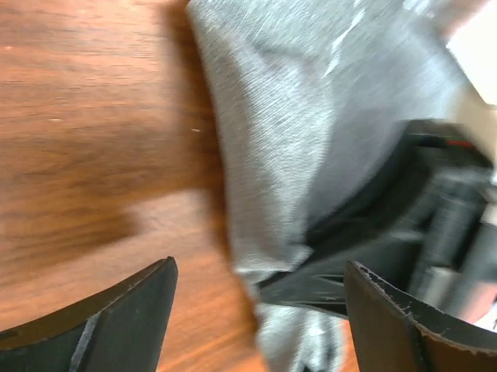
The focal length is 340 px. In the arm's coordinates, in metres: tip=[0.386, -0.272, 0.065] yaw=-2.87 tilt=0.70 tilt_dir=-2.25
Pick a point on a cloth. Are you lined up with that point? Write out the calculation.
Cloth: pixel (281, 107)
Going straight down, the gripper lands at: (208, 221)
Offset right in the picture ~ 0.023 m
Offset up in the picture ~ 0.063 m
Picture right, in the arm's axes = (cos(yaw), sin(yaw)) = (cos(-2.87), sin(-2.87)) = (-0.963, -0.268)
Picture up, in the arm's axes = (-sin(yaw), cos(yaw)) = (0.268, -0.963)
Move = offset right * picture right + offset up * picture up = 0.023 * (-0.963, -0.268) + 0.063 * (0.268, -0.963) = (-0.005, -0.067) m
Target = tip + move = (0.386, -0.272) + (-0.005, -0.067) = (0.381, -0.339) m
Distance to move = sqrt((-0.005)**2 + (-0.067)**2) = 0.067 m
Lined up (within 0.02 m)? 0.067 >= 0.02, so no
